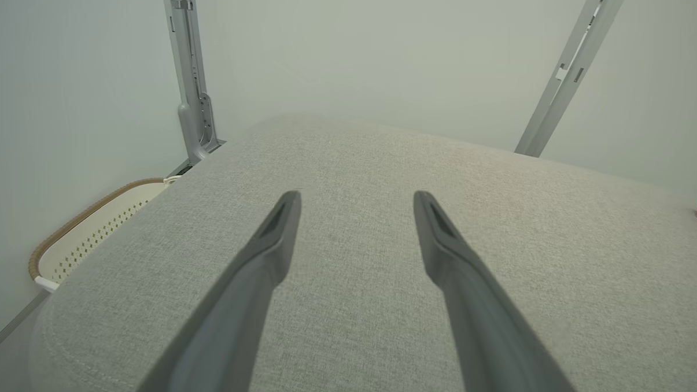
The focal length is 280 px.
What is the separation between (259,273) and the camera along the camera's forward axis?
0.074 meters

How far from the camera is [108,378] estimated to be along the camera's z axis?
0.182 m

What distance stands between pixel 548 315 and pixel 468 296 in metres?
0.234

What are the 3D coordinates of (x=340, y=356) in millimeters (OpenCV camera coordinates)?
(-5, 115, 204)

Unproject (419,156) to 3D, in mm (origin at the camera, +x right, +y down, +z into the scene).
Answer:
(106, -59, 423)

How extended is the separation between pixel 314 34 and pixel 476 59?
16.63 inches

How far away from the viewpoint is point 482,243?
0.954ft

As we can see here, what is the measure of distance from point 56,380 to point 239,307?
23.8 centimetres

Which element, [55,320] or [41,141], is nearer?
[55,320]

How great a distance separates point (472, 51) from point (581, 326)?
0.656 meters

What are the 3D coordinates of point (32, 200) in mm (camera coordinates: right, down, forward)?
(-504, 8, 421)

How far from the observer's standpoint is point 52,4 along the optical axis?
1.258 feet

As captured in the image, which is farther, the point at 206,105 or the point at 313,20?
the point at 206,105

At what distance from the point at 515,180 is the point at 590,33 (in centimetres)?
51.6

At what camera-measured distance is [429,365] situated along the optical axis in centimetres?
20.6

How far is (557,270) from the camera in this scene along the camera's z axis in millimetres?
274

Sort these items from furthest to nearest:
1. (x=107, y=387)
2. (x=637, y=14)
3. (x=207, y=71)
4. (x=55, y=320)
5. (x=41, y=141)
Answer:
1. (x=207, y=71)
2. (x=637, y=14)
3. (x=41, y=141)
4. (x=55, y=320)
5. (x=107, y=387)

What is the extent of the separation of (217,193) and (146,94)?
50.0 centimetres

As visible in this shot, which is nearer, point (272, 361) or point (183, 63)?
point (272, 361)

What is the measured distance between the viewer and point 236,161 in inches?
14.91

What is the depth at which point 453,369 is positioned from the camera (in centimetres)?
20.5

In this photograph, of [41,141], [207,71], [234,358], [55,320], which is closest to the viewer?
[234,358]

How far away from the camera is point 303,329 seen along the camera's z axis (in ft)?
0.701
